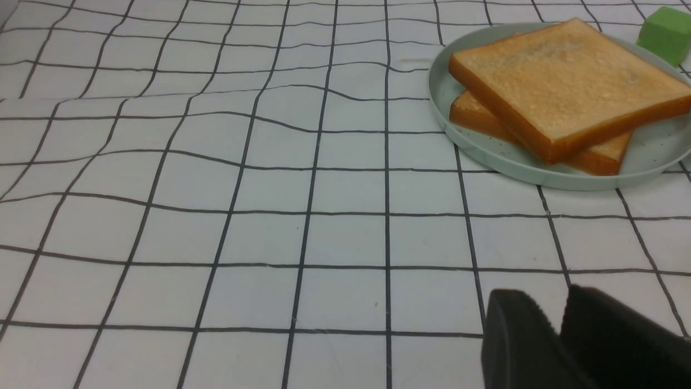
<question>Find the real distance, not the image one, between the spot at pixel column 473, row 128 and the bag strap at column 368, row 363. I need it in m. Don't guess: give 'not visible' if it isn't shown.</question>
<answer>not visible</answer>
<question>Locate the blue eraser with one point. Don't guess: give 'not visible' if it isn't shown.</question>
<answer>not visible</answer>
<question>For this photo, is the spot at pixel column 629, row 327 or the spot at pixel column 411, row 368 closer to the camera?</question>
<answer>the spot at pixel column 629, row 327</answer>
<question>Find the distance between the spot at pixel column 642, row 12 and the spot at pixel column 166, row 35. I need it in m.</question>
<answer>0.467 m</answer>
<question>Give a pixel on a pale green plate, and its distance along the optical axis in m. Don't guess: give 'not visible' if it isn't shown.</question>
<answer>column 492, row 156, 0.315 m</answer>
